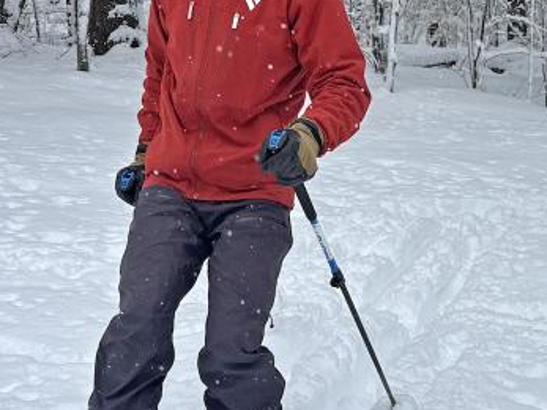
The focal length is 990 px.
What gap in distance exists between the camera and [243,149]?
9.98 feet

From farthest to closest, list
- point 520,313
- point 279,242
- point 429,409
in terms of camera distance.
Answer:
point 520,313 → point 429,409 → point 279,242

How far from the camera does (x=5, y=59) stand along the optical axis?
15167mm

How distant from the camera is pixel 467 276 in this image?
5797 mm

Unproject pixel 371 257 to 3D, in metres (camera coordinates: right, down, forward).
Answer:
(0.62, 0.33, 6.23)

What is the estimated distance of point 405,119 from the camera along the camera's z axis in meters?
12.3

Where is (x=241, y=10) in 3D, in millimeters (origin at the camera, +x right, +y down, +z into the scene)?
(-96, -601, 3057)

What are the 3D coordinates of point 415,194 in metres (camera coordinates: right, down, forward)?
(1.11, -0.08, 7.68)

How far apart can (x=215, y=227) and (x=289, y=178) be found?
44 centimetres

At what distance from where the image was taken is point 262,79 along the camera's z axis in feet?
10.1

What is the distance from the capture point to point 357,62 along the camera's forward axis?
3.08 meters

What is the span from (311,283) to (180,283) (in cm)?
277

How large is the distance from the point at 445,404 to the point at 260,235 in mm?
1341

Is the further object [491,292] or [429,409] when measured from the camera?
[491,292]

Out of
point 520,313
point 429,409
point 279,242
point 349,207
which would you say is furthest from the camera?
point 349,207

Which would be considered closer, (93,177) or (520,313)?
(520,313)

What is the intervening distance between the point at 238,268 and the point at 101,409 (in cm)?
55

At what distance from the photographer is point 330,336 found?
4.82 metres

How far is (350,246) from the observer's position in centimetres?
639

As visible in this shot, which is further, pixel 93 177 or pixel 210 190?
pixel 93 177

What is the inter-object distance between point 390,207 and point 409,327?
89.3 inches

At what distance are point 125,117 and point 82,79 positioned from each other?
7.48 feet

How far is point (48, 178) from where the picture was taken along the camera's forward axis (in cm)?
764
